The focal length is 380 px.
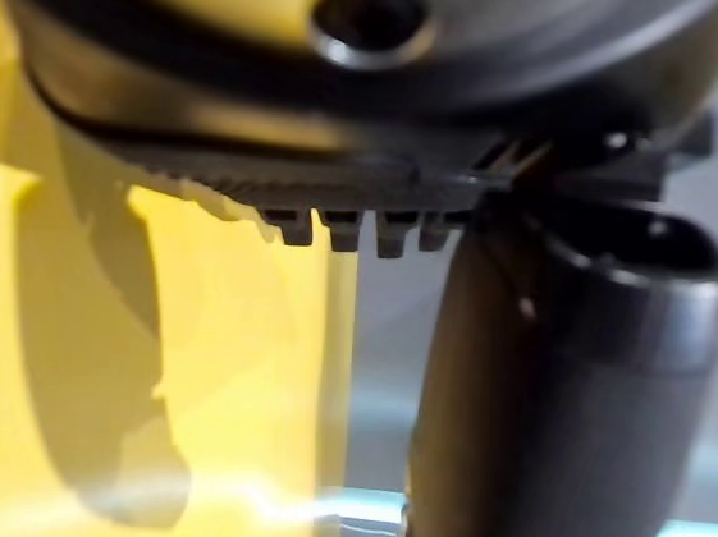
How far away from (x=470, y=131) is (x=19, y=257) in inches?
3.33

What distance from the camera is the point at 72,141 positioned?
86mm

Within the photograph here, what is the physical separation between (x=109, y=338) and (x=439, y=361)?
8.3 cm

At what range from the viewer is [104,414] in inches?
3.88

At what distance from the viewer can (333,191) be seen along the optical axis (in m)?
0.067

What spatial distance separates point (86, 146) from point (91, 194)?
1.0 centimetres

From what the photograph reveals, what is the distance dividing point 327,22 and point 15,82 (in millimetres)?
71

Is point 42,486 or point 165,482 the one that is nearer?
point 42,486

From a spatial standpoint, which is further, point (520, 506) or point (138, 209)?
point (138, 209)

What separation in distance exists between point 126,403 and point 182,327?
0.028 m

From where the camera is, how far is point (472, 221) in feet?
0.206

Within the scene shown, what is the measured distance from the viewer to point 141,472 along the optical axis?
0.369ft

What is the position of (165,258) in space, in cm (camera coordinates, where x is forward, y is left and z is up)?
(11.7, 5.7, 0.2)

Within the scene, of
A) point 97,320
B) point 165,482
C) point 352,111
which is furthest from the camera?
point 165,482

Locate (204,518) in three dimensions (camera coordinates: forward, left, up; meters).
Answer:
(0.146, 0.058, -0.095)

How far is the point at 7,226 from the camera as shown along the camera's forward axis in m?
0.074

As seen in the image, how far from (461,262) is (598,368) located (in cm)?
2.5

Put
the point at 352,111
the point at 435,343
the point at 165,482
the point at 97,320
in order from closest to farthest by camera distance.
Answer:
1. the point at 352,111
2. the point at 435,343
3. the point at 97,320
4. the point at 165,482

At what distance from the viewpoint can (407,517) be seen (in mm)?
79

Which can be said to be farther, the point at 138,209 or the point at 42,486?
the point at 138,209

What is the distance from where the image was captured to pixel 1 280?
7.3 cm

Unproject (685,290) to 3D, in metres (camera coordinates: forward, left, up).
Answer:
(0.038, -0.033, -0.002)

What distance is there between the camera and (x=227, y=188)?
7.1 centimetres
